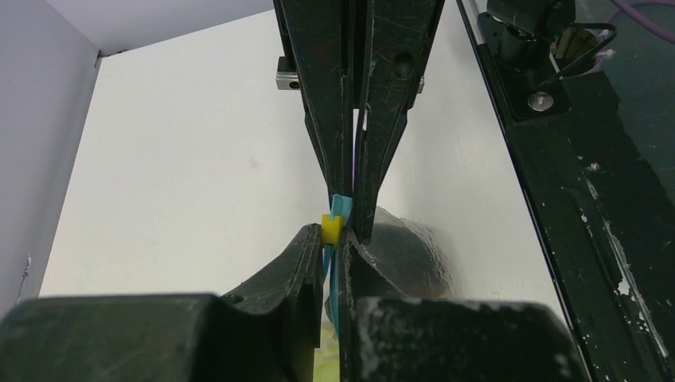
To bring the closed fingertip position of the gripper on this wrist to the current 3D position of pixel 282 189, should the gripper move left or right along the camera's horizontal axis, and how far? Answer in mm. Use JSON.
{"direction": "left", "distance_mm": 80}

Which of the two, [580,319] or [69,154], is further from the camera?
[69,154]

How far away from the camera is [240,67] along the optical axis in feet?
2.00

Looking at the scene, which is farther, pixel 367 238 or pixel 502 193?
pixel 502 193

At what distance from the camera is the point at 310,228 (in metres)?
0.14

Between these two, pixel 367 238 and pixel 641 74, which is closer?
pixel 367 238

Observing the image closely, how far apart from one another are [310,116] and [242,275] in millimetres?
359

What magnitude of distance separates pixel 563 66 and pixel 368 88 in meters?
0.47

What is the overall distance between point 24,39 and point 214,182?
45.0 cm

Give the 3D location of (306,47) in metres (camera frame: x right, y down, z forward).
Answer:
(-0.013, -0.055, 0.127)

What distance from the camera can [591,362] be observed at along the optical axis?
1.098 feet

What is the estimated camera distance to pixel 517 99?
0.46m

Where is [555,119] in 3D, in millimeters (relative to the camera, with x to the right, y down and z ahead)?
(272, -96, 437)

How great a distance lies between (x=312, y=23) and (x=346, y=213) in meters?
0.08

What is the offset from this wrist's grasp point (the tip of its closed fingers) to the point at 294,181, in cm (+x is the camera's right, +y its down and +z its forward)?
(-6.4, -3.5, 34.1)

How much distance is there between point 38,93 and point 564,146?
84.5cm

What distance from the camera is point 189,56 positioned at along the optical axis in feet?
2.14

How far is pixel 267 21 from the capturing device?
640mm

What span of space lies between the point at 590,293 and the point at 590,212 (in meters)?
0.09

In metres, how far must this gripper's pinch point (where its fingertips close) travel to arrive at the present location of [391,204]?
0.30

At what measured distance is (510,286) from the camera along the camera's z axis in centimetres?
37.8

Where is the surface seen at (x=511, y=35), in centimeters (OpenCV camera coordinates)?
(21.2, -20.1, 43.0)

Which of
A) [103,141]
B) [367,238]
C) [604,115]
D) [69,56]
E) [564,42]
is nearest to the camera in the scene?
[367,238]

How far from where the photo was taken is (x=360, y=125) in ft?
0.46

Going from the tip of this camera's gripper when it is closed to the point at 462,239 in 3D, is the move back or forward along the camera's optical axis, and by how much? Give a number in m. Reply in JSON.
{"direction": "forward", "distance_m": 0.260}

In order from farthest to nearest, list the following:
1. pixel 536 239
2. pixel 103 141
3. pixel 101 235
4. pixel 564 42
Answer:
pixel 103 141 > pixel 101 235 > pixel 564 42 > pixel 536 239

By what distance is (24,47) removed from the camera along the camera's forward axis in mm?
598
